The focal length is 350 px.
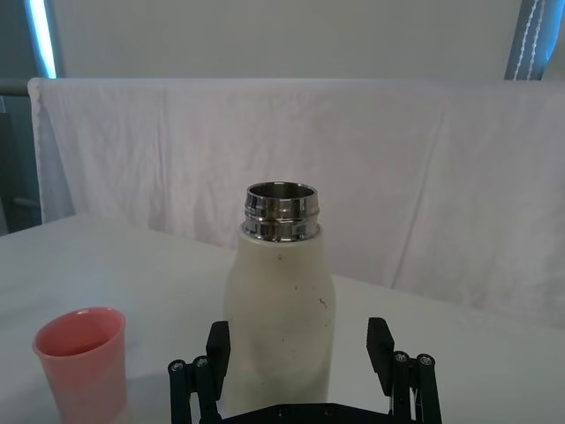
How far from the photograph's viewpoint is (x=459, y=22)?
26.28 inches

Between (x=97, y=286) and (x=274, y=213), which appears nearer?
(x=274, y=213)

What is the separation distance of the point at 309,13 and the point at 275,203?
0.771 m

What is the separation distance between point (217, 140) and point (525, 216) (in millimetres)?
527

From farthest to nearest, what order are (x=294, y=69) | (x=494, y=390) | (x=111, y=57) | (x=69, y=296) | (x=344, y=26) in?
(x=111, y=57), (x=294, y=69), (x=344, y=26), (x=69, y=296), (x=494, y=390)

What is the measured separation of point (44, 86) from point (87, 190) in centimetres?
27.3

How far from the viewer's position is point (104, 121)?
0.798 metres

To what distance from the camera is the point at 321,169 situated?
1.931 ft

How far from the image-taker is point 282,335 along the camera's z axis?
17.7 centimetres

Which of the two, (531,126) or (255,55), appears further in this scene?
(255,55)

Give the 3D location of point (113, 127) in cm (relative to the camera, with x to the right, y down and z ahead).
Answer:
(-39.4, -20.6, 79.1)

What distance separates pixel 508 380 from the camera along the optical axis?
358 millimetres

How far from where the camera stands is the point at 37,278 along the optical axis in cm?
52.5

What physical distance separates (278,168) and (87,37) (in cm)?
92.1

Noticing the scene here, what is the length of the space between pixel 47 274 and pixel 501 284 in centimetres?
69.7

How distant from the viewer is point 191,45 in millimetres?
948

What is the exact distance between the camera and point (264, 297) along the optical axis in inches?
6.94

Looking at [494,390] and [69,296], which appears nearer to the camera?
[494,390]

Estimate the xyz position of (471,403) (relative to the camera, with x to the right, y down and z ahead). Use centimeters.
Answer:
(17.8, 17.8, 32.9)

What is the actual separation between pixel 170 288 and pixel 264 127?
12.43 inches

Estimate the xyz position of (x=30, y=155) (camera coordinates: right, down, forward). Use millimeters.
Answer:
(-811, -199, 1094)

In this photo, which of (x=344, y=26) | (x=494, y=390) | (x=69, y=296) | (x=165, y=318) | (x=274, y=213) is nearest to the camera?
(x=274, y=213)

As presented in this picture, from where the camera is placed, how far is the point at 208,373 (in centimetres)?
14.7
